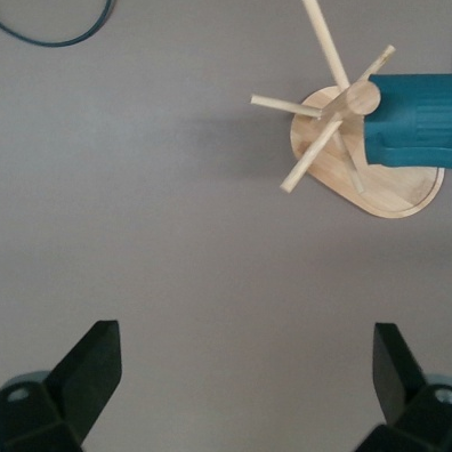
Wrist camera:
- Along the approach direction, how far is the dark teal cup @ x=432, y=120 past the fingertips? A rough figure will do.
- About 8 in.
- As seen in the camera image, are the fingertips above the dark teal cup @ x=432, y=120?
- No.
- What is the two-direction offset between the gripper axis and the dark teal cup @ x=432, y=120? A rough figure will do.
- Right by 5 in and up by 4 in.
